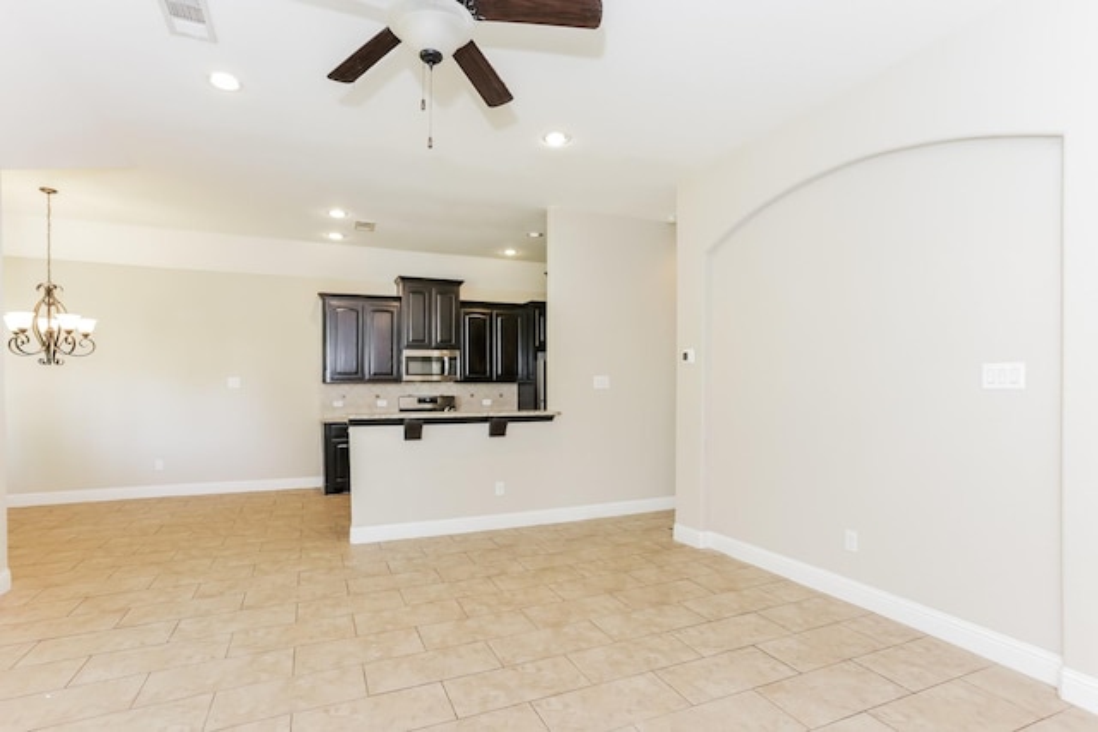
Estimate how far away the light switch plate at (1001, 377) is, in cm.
243.4
